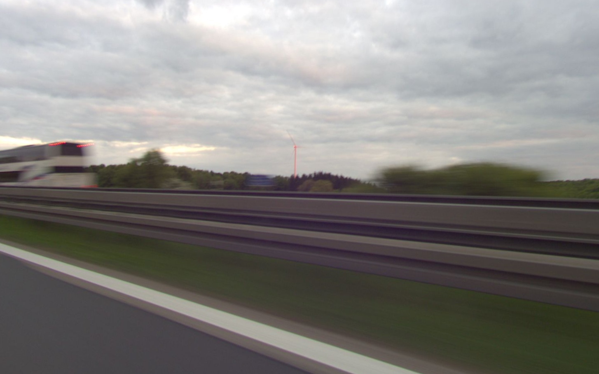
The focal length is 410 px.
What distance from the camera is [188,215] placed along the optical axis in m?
9.75

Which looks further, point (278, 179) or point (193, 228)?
point (278, 179)

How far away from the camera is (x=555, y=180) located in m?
20.5

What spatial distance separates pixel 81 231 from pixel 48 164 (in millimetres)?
20641

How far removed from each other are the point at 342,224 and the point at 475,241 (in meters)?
2.16

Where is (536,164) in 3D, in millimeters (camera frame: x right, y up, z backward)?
(12919, 1210, -22475)

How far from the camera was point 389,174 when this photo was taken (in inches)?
861

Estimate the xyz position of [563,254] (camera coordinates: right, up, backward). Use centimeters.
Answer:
(327, -81, -515)

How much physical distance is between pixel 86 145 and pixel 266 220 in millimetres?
22802

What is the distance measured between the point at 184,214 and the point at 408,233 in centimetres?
571

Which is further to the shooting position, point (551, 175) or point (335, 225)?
point (551, 175)

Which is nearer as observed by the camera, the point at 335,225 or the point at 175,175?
the point at 335,225

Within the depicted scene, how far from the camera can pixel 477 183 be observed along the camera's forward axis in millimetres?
18449

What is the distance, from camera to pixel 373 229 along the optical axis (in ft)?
20.9

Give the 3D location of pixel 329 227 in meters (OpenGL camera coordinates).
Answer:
(0.52, -0.67, -7.18)

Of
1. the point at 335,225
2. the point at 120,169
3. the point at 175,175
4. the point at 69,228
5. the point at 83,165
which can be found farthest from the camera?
the point at 175,175

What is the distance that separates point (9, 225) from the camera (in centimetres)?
1151

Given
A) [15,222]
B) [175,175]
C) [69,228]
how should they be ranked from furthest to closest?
[175,175]
[15,222]
[69,228]

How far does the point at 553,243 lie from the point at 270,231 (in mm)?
7944

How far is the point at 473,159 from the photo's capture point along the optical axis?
23.3 meters

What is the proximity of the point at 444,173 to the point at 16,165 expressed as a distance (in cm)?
3013

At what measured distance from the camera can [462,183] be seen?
19.6 metres

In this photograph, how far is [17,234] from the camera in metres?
10.0
